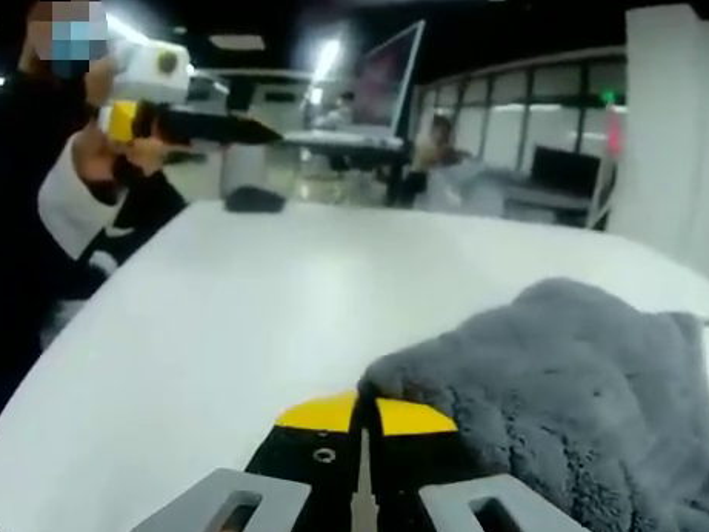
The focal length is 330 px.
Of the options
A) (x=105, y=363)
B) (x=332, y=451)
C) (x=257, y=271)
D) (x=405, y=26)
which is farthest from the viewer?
(x=405, y=26)

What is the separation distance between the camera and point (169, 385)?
0.152m

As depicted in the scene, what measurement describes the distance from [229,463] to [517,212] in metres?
2.380

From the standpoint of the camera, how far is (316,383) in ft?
0.586

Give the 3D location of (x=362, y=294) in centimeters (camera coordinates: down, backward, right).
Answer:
(2.6, -29.2, 0.7)

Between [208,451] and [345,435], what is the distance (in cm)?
8.2

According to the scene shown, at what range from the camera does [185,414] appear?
5.40 inches

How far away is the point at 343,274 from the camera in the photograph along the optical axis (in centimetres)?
32.9

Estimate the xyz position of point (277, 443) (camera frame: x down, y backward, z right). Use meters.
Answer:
(0.049, -0.078, -0.021)

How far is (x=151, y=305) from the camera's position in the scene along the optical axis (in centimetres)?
22.0

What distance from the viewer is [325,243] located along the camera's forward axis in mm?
410

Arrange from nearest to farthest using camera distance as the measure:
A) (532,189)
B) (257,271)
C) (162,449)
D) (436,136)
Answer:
(162,449) → (257,271) → (532,189) → (436,136)

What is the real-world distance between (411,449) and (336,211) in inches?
20.74

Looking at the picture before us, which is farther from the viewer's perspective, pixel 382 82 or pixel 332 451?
pixel 382 82

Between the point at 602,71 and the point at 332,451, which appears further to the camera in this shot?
the point at 602,71

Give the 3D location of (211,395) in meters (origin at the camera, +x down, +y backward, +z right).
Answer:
(0.071, -0.154, -0.076)

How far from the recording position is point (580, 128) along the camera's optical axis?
9.498 feet

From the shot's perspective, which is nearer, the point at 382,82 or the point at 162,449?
the point at 162,449

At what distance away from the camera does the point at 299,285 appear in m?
0.294

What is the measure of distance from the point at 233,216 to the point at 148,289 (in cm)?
26.0

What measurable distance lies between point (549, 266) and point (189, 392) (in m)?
0.478

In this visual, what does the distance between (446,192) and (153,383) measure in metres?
2.501

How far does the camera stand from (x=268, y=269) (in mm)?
316
